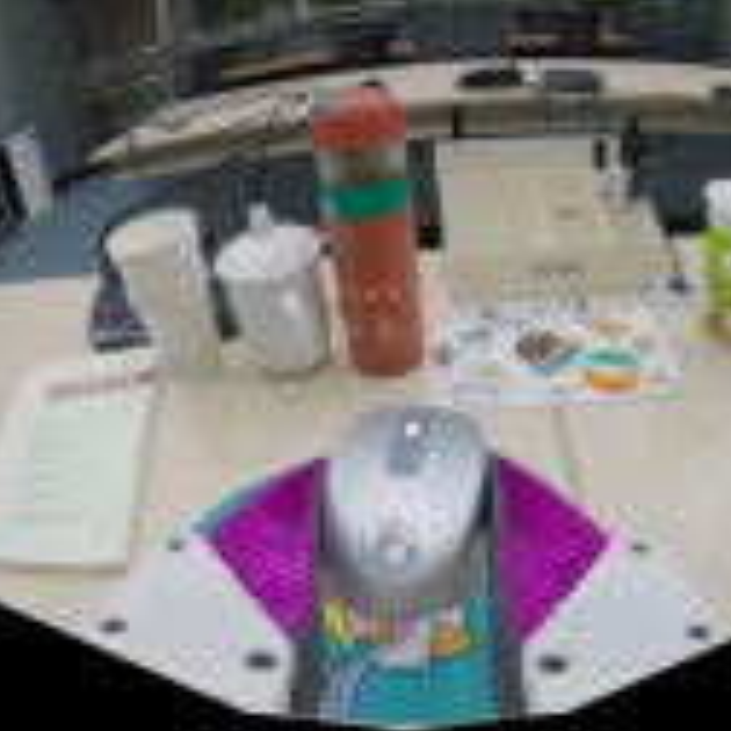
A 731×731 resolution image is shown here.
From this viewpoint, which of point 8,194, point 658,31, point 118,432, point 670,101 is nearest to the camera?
point 118,432

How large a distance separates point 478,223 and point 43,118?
4962 mm

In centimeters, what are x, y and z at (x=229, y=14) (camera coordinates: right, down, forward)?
(-139.3, -323.8, 385.9)

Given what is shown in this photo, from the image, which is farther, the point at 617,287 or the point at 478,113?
the point at 478,113

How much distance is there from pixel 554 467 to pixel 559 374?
97mm

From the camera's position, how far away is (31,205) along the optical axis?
346.5cm

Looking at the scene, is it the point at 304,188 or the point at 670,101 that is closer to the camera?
the point at 670,101

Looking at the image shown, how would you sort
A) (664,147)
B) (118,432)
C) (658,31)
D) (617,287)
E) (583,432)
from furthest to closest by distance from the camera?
1. (658,31)
2. (664,147)
3. (617,287)
4. (118,432)
5. (583,432)

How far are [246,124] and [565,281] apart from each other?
4.351 feet

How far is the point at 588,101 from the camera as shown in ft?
4.022

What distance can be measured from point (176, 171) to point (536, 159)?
5.270ft

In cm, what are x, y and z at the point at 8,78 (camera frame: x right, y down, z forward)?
(-327.6, -228.5, 307.4)

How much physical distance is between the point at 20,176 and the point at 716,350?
14.929 feet

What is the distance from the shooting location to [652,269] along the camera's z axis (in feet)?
1.436

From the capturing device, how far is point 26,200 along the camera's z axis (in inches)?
133.14

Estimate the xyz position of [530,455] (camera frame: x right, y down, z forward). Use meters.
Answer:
(0.113, 0.066, 0.338)

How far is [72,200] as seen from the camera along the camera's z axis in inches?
147.91

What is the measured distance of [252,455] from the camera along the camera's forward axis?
377 mm

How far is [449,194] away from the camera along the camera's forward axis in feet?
1.635

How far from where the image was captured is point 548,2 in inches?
147.35

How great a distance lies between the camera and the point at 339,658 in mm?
244

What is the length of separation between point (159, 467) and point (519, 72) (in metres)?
1.474

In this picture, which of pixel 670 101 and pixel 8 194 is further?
pixel 8 194
